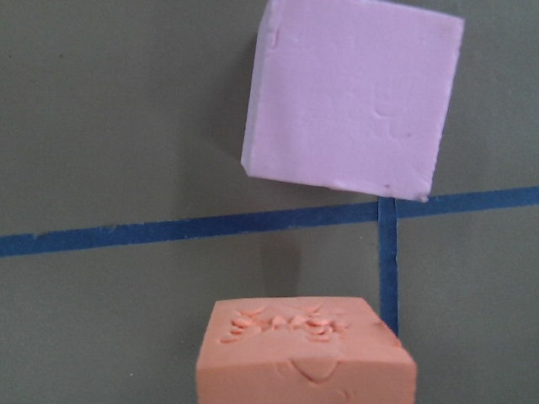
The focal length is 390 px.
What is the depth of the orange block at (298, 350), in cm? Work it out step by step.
Actual size ≈ 6.1 cm
Edges: (200, 350), (404, 350)
Size in the image = 404 - 200 = 204 px
Distance = focal length * actual size / size in the image = 390 * 6.1 / 204 = 11.7 cm
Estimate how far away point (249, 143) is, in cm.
13.2
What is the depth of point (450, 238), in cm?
20.1
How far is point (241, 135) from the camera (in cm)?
18.1
